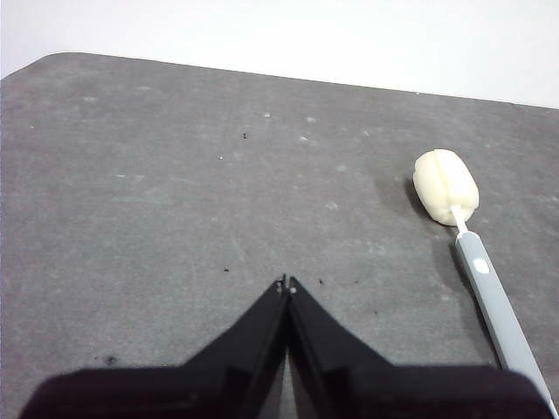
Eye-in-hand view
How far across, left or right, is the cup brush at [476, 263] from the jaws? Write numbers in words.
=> Fifteen centimetres to the right
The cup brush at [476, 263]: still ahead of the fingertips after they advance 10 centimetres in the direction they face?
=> Yes
